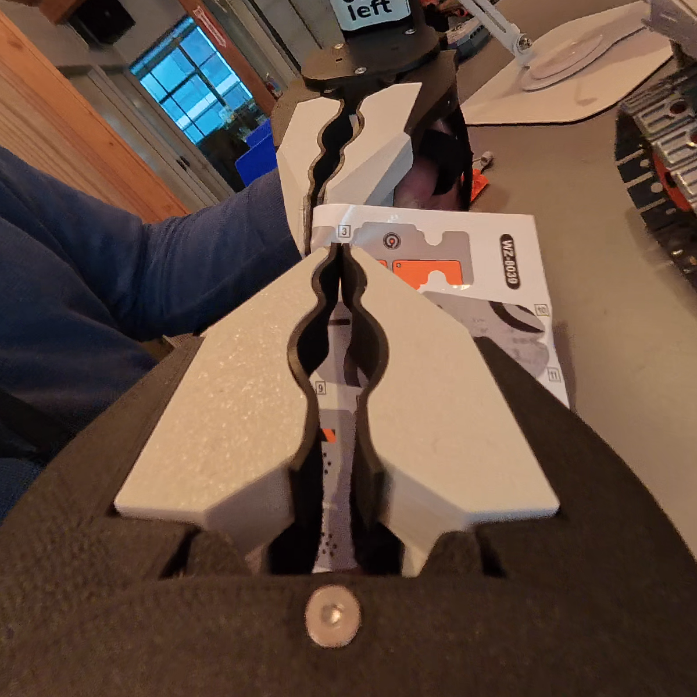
Estimate how far from the lens the surface at 259,208 is. Report lengths in millimeters. Leave out the unit. Answer: 373
What is the true 3D distance from the surface at 276,406 to the surface at 325,263 in millimeters? Leave out the unit. Answer: 50
Any idea how far the surface at 220,644 is from the surface at 259,208 in millimeters? Leave out the unit. Answer: 359
Which is nearer to the camera, would you say: the surface at 220,644 or the surface at 485,89? Answer: surface at 220,644
The surface at 649,671 is how far from the camera in millimeters? Leave out the unit. Answer: 51
How far is it from the surface at 485,89 over to the surface at 146,424 in millimeters? Leave out the unit. Answer: 536
The surface at 325,263 is how far from the camera in millimeters? Leave out the unit. Answer: 118
In this picture, how far from the camera is the surface at 276,406 in millimeters? Leave out the unit. Answer: 81
